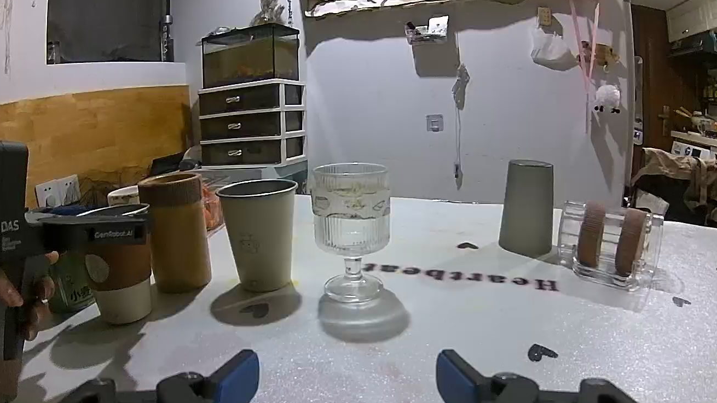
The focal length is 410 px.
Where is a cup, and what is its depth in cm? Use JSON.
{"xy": [258, 208], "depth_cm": 37.2}
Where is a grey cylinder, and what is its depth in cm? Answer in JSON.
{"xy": [526, 228], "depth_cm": 48.2}
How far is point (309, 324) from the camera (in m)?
0.349
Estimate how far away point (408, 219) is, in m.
0.647
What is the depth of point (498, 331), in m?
0.322
